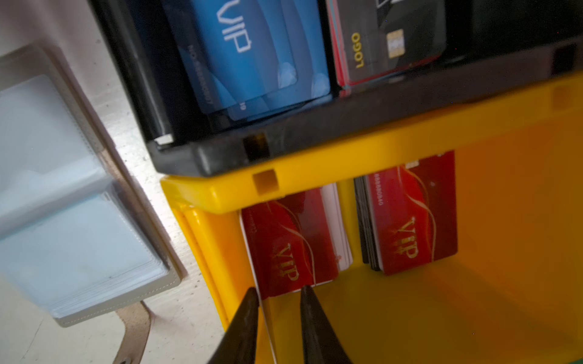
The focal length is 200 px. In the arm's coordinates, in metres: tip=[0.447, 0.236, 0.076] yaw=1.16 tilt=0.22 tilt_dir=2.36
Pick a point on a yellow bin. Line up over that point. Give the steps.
Yellow bin: at (490, 305)
Where the gripper would land: (272, 239)
Offset right in the picture ≈ 0.118 m
Offset up in the picture ≈ -0.017 m
Picture right, in the arm's axes = (cos(yaw), sin(yaw)) = (cos(1.16), sin(1.16)) = (0.399, 0.917)
Picture up, in the arm's axes = (-sin(yaw), cos(yaw)) = (-0.917, 0.399)
Move = offset right · picture right + offset up · picture up = 0.118 · (0.399, 0.917) + (-0.017) · (-0.917, 0.399) = (0.063, 0.101) m
Goal = tip + move = (0.447, 0.236) + (0.063, 0.101) = (0.510, 0.337) m
Length of the move = √(0.063² + 0.101²) = 0.119 m
Lined up before the move (within 0.02 m)? 0.119 ≥ 0.02, so no
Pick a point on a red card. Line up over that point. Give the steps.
Red card: at (414, 192)
Where the gripper would land: (272, 239)
Offset right in the picture ≈ 0.089 m
Offset up in the picture ≈ 0.033 m
Picture right, in the arm's axes = (cos(yaw), sin(yaw)) = (cos(1.16), sin(1.16)) = (0.399, 0.917)
Picture up, in the arm's axes = (-sin(yaw), cos(yaw)) = (-0.917, 0.399)
Move = offset right · picture right + offset up · picture up = 0.089 · (0.399, 0.917) + 0.033 · (-0.917, 0.399) = (0.005, 0.095) m
Goal = tip + move = (0.447, 0.236) + (0.005, 0.095) = (0.452, 0.331) m
Length of the move = √(0.005² + 0.095²) = 0.095 m
Lined up before the move (within 0.02 m)? 0.095 ≥ 0.02, so no
